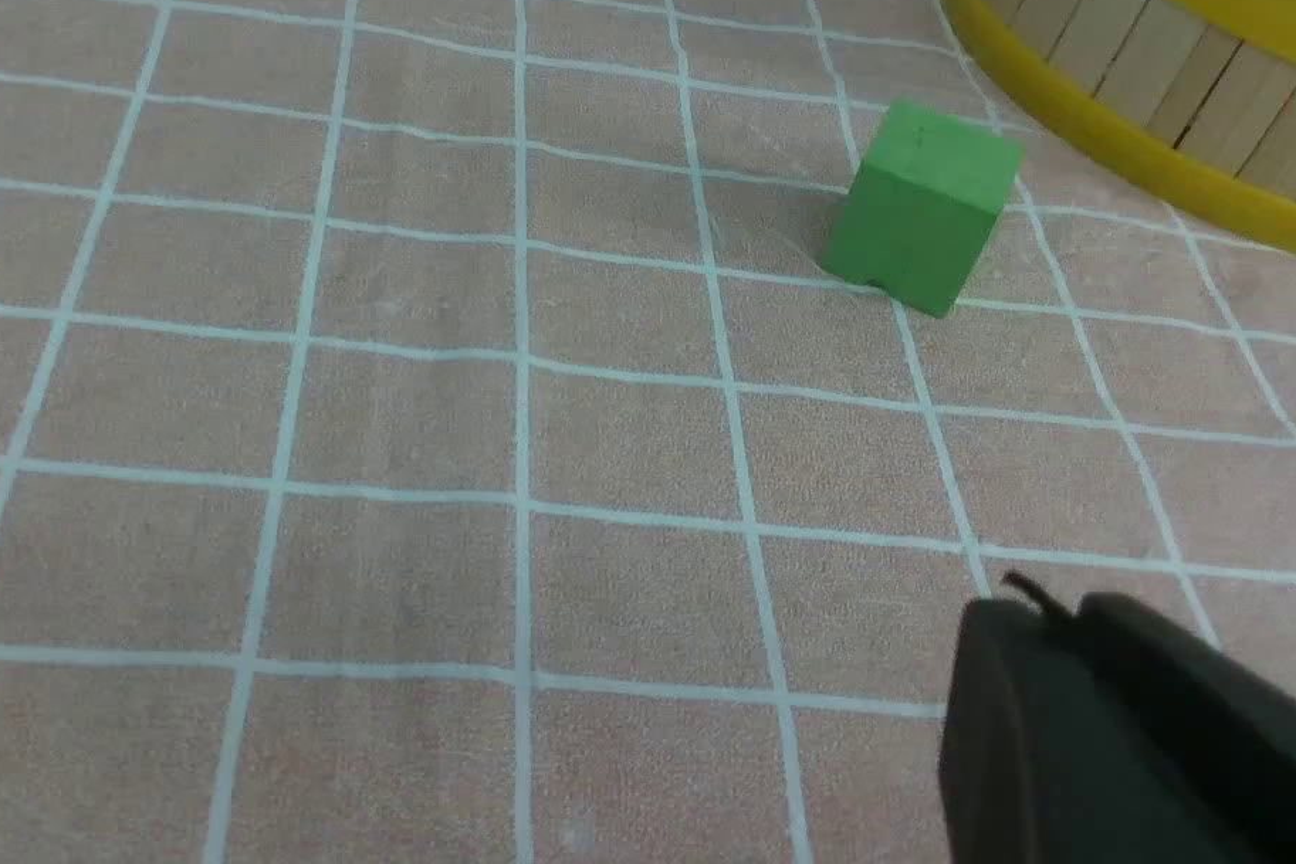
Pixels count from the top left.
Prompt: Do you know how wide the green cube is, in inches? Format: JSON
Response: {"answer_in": 1.4}

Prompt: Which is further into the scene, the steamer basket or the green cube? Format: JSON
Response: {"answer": "steamer basket"}

